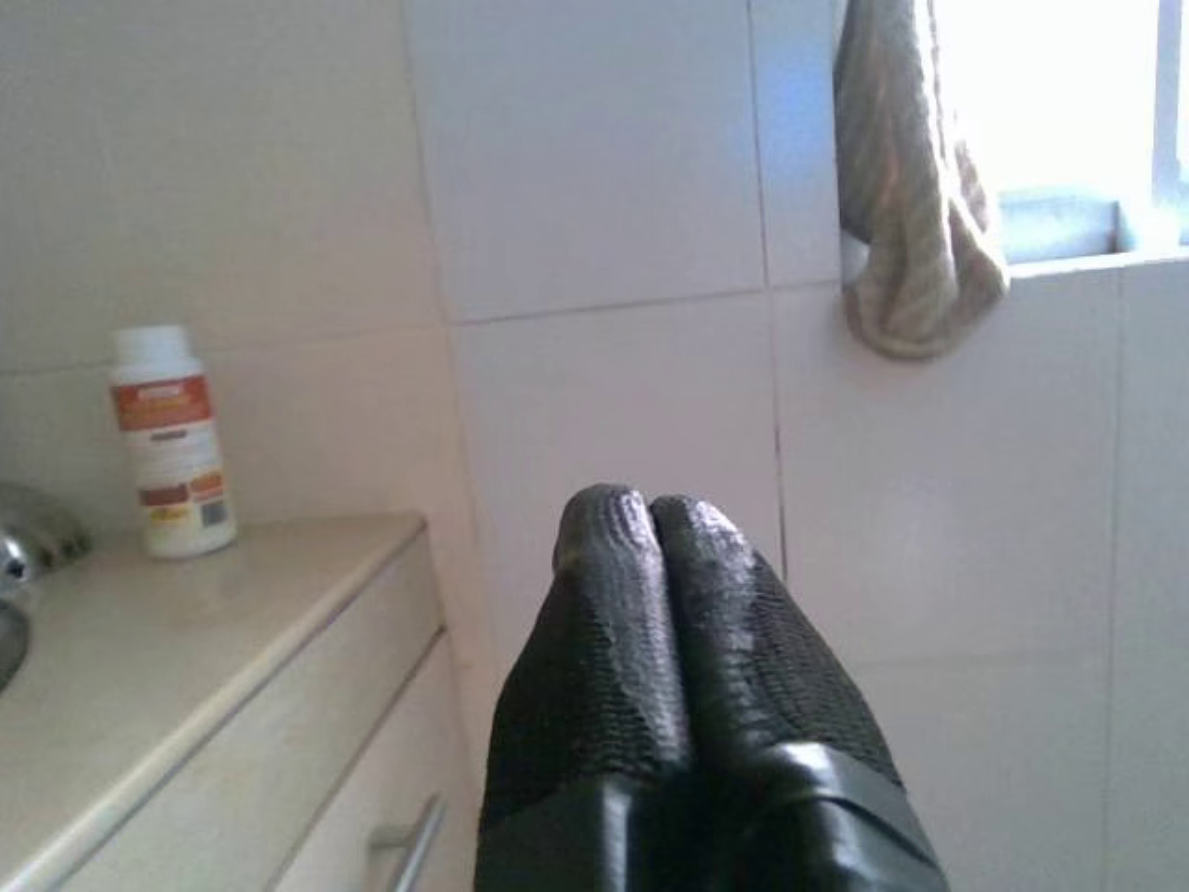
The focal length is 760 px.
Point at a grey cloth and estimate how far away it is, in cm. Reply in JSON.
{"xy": [914, 199], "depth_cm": 52.6}
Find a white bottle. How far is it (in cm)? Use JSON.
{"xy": [158, 380], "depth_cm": 56.9}
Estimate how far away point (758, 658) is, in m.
0.062
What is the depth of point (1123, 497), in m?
0.616
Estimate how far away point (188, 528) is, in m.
0.588
